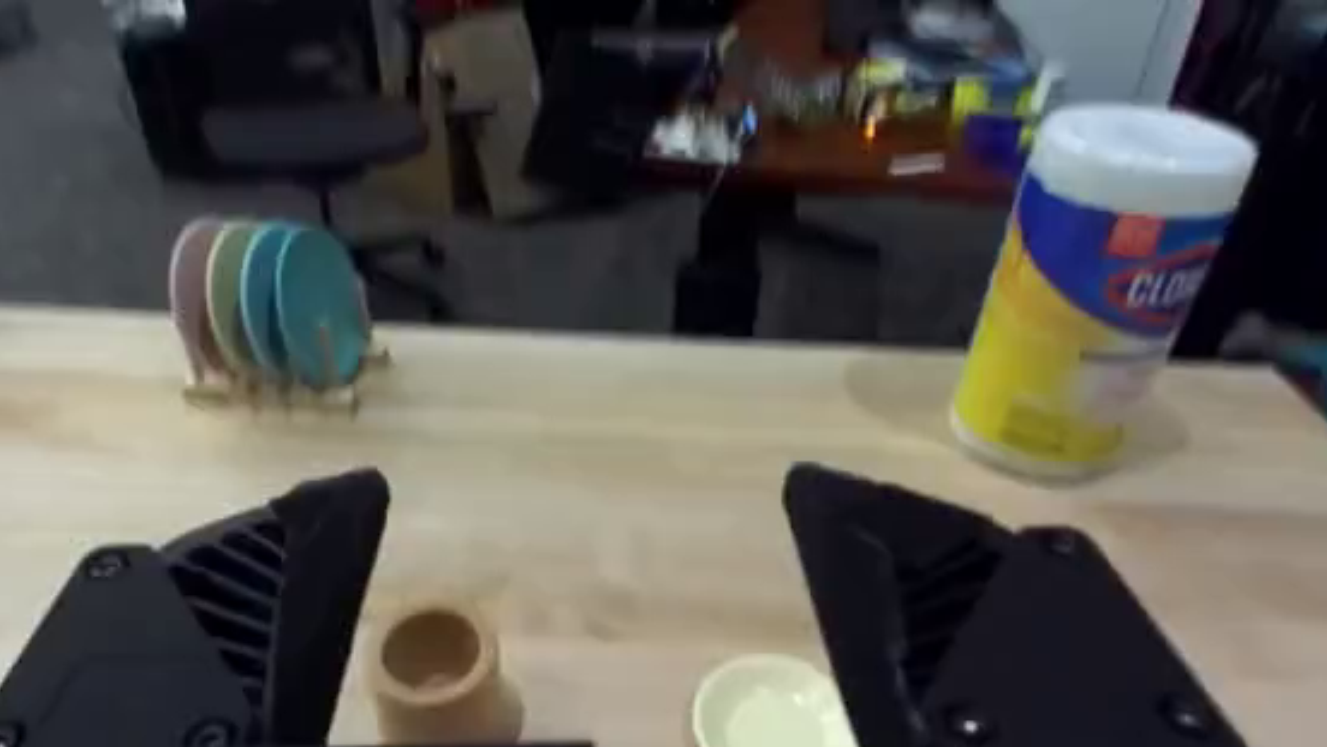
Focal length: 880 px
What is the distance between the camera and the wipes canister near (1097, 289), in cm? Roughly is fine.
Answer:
approx. 49 cm
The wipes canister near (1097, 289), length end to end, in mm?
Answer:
approx. 229 mm
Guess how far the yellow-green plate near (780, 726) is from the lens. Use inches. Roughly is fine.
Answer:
approx. 16 in
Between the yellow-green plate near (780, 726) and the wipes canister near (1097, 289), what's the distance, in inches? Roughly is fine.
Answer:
approx. 12 in
